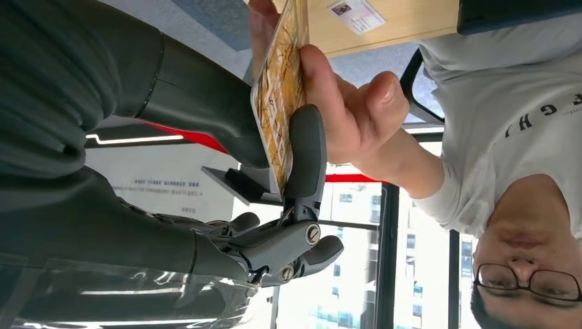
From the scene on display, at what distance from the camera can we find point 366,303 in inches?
130.41

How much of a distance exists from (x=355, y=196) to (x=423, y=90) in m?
1.64

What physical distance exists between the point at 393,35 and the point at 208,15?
149.8 cm

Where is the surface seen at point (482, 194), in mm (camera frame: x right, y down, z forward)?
(389, 53, 596)

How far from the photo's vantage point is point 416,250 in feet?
10.68

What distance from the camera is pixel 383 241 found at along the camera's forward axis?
3296 millimetres

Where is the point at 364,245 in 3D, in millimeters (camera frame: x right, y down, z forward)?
(875, 911, 3479)

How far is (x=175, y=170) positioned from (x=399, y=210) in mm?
2679

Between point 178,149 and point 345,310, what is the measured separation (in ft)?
8.94

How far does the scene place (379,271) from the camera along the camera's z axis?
10.678 feet

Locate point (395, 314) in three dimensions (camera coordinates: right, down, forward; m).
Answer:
(1.141, 1.593, 3.186)

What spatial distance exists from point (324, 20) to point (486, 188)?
0.46 metres

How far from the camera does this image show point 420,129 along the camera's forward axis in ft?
10.44

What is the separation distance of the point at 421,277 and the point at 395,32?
327.7 centimetres

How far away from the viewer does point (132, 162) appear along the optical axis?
12.086ft

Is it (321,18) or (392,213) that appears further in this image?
(392,213)

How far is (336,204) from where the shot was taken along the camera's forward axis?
3.79m

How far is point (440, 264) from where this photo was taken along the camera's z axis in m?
3.12

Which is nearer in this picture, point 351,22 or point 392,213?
point 351,22

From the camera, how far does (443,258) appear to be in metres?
3.13
